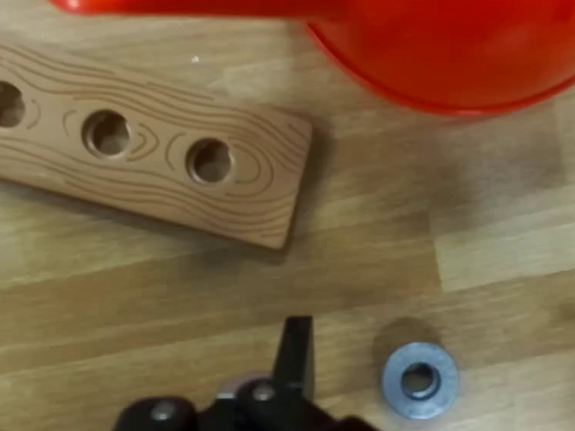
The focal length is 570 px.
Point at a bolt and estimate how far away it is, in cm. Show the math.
Position in the image: (420, 410)
Endpoints: (420, 341), (420, 419)
Apparent size = 419 − 341 = 78 px
Real size ≈ 2.4 cm
Distance from the camera = focal length × real size ÷ apparent size = 570 × 2.4 ÷ 78 = 17.5 cm
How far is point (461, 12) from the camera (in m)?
0.104
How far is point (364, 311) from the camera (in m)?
0.175
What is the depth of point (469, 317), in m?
0.178
